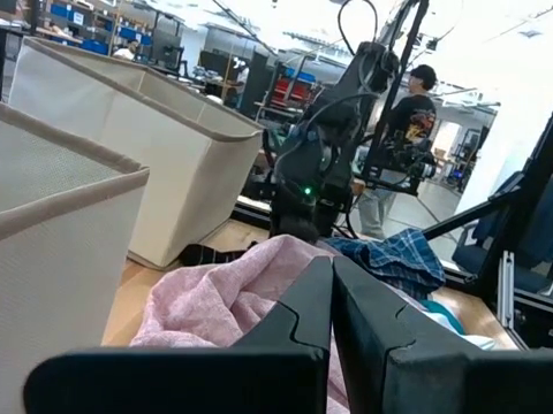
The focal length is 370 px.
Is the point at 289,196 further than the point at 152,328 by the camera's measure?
Yes

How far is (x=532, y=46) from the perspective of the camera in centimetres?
399.5

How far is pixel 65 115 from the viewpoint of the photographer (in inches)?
19.56

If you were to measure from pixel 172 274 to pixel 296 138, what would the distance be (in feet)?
0.788

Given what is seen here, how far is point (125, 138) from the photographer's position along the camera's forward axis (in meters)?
0.487

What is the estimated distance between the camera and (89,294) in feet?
0.716

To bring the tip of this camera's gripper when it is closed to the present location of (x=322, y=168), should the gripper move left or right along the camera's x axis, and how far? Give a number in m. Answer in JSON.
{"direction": "right", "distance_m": 0.048}

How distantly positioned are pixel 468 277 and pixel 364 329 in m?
0.820

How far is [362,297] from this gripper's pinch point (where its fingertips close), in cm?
3.2

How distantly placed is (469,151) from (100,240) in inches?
201.00

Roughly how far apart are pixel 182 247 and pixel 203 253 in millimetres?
31

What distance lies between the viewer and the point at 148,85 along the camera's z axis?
0.762 m

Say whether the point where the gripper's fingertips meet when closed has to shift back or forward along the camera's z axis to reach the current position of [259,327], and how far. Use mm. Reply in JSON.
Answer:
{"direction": "back", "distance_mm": 44}

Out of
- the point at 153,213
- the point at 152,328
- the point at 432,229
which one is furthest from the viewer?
the point at 432,229

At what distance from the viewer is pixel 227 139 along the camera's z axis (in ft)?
1.574

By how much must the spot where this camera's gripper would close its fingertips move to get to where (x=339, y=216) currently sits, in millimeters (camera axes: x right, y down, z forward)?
(124, 2, 721)

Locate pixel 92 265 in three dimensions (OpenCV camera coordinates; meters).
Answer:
(-0.100, 0.032, 0.208)

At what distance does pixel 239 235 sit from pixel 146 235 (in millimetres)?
234

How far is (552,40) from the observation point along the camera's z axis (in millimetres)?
3833

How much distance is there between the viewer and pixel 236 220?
2.606 feet

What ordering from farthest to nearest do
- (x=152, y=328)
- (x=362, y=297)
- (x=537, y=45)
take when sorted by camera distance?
(x=537, y=45) → (x=152, y=328) → (x=362, y=297)

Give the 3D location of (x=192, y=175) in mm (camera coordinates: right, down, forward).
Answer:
(-105, -40, 479)

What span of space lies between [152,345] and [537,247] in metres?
2.466

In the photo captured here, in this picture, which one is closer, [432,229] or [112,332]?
[112,332]

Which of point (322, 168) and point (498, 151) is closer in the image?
point (322, 168)

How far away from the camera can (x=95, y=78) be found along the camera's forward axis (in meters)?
0.479

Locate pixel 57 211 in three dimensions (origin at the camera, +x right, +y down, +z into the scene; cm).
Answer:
(-8.9, 0.2, 15.7)
